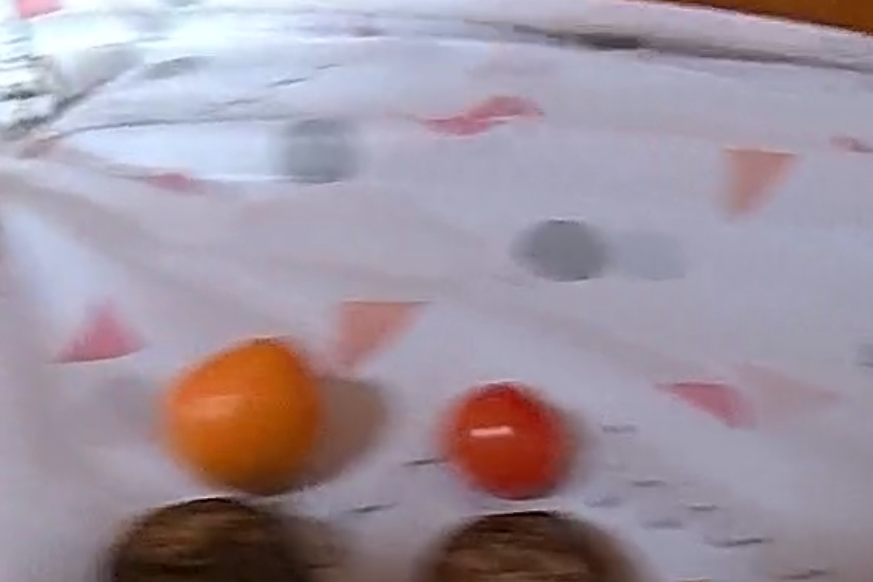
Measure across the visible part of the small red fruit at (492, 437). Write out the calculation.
Actual size ≈ 3.1 cm
Opposite edges: (446, 426), (568, 457)
Size in the image = √((568 − 446)² + (457 − 426)²) = 126 px
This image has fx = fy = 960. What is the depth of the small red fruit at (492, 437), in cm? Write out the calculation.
Depth = focal length × actual size ÷ size in the image = 960 × 3.1 ÷ 126 = 23.6 cm
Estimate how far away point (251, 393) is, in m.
0.23
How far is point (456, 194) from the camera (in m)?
0.34
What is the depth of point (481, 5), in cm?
44.3
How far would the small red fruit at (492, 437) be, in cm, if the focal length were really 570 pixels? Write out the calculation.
Depth = focal length × actual size ÷ size in the image = 570 × 3.1 ÷ 126 = 14.0 cm
